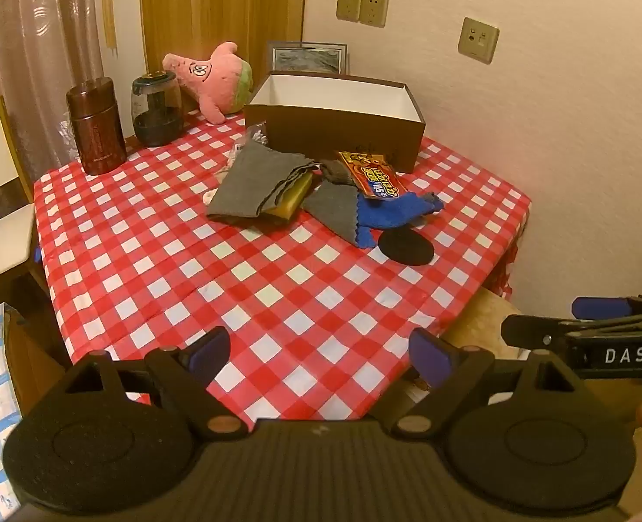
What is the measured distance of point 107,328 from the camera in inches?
13.41

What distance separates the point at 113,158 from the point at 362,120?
1.693ft

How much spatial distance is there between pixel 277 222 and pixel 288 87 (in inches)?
16.80

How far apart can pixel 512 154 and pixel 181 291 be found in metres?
0.704

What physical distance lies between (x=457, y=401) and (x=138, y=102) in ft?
2.455

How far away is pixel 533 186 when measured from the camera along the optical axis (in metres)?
0.606

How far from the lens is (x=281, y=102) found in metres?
0.752

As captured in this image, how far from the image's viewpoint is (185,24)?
22.88 inches

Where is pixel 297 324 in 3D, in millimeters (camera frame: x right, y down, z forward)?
(-28, 75, 382)

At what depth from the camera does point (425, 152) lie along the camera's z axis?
0.689 meters

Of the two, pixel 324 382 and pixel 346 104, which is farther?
pixel 346 104

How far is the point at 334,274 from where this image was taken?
440 millimetres

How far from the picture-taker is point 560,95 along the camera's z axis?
1.486 ft

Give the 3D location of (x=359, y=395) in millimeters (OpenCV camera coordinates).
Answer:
(41, 143, 323)

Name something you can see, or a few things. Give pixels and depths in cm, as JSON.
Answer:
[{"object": "blue cloth", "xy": [394, 210], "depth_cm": 49.7}, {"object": "open brown box", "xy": [334, 119], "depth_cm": 54.5}, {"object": "brown canister", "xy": [95, 124], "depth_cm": 48.8}, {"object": "pink plush toy", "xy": [211, 78], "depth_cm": 64.6}, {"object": "sponge", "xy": [288, 200], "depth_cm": 48.0}, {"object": "folded grey cloth", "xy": [255, 181], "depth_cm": 48.8}]

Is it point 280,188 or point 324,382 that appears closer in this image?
point 324,382

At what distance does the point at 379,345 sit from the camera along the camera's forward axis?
365mm

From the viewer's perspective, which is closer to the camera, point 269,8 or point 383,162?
point 383,162
